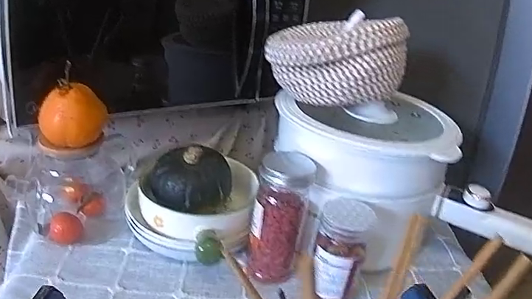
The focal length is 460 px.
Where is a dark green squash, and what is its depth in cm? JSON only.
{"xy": [189, 177], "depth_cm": 53.6}
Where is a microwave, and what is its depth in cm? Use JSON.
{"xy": [152, 17], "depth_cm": 58.6}
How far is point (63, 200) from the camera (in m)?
0.545
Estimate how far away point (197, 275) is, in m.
0.525
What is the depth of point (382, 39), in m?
0.464
